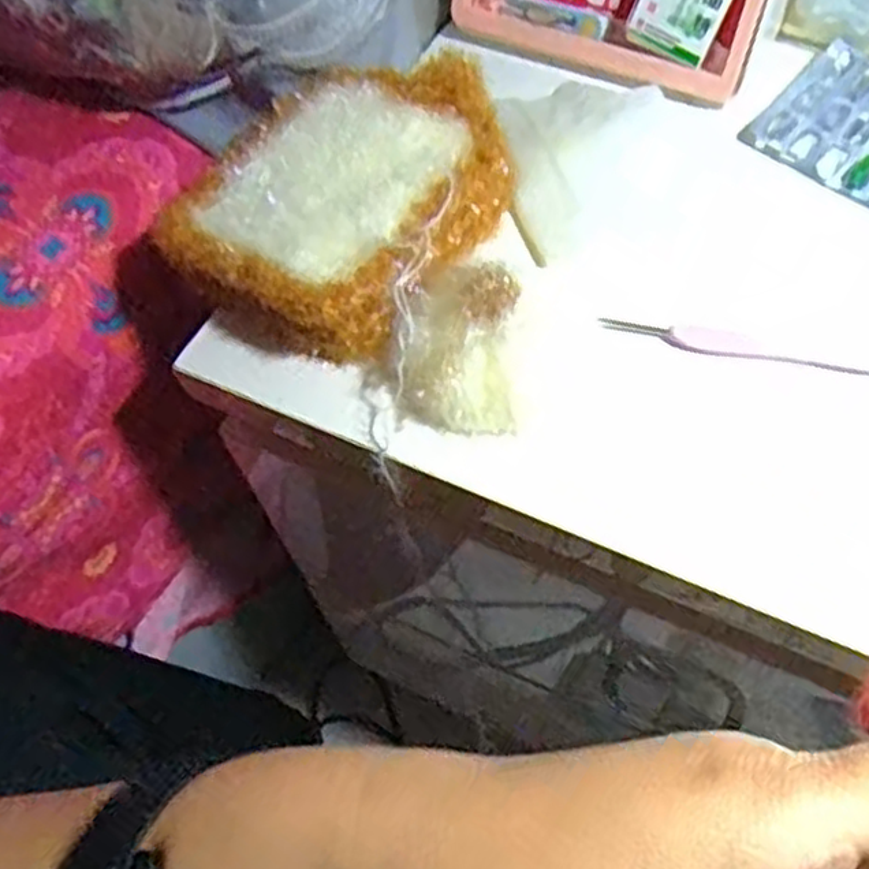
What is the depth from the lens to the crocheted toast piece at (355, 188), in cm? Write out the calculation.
Opposite edges: (223, 304), (471, 56)
Real size parallel to the image plane ~ 15.8 cm
Size in the image = sqrt((471 - 223)**2 + (304 - 56)**2) = 351 px
Focal length ~ 890 px
Depth = focal length * real size / size in the image = 890 * 15.8 / 351 = 40.1 cm
